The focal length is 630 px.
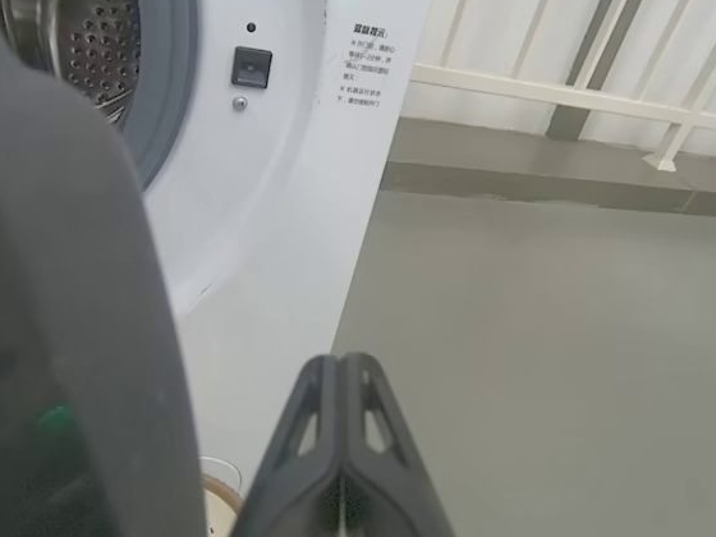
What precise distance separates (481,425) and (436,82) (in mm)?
915

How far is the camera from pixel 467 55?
1504 mm

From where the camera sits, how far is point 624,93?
170.0cm

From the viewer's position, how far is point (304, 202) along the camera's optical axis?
42.5cm

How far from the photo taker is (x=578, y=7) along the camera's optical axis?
1.51 meters

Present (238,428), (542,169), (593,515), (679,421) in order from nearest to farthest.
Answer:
(238,428), (593,515), (679,421), (542,169)

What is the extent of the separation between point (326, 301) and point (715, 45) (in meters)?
1.59

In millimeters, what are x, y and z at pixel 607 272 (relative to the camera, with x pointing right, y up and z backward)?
(524, -12, -1328)

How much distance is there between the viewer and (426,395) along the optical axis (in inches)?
35.49

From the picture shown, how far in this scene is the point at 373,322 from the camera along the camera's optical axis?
1.01 metres

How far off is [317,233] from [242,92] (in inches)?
4.42

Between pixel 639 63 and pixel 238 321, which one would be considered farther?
pixel 639 63

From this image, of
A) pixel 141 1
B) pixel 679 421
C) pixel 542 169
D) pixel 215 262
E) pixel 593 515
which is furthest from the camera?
pixel 542 169

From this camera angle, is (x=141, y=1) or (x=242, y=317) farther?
(x=242, y=317)

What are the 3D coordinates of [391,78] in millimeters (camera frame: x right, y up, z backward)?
(21, 117, -389)

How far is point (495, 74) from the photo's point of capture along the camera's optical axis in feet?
5.09

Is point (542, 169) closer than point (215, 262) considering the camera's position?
No

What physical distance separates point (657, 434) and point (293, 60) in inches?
33.10

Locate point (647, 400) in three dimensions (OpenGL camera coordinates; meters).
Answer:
(0.463, -0.214, -1.010)

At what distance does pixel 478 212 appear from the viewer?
142.9cm

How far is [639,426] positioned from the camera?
0.95 m

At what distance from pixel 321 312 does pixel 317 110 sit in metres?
0.17

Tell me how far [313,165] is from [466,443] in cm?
55.7
